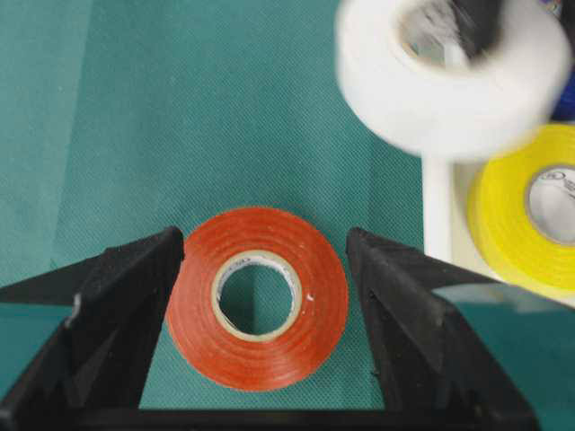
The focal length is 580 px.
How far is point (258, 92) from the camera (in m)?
0.279
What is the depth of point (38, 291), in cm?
10.0
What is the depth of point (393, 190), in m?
0.268
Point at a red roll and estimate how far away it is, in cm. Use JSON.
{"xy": [243, 237], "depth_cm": 24.2}
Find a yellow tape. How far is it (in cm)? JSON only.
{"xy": [534, 262], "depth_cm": 23.9}
